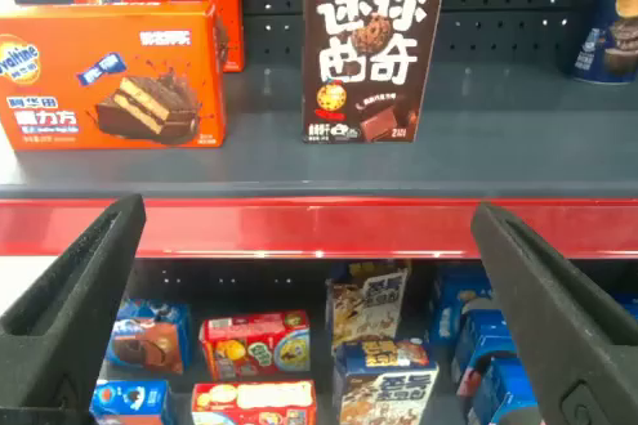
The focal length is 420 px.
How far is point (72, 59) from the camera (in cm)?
29.4
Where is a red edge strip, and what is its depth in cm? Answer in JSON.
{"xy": [313, 226], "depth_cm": 28.5}
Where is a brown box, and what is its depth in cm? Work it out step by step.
Position in the image: (370, 36)
Edges: (303, 71), (427, 71)
Size in pixels = 427 - 303 = 124 px
Real size: about 9.0 cm
Depth = focal length * real size / size in pixels = 420 * 9.0 / 124 = 30.5 cm
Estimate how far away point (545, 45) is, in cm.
49.1
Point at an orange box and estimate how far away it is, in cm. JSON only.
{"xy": [101, 72], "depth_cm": 29.8}
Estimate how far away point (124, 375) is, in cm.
62.2
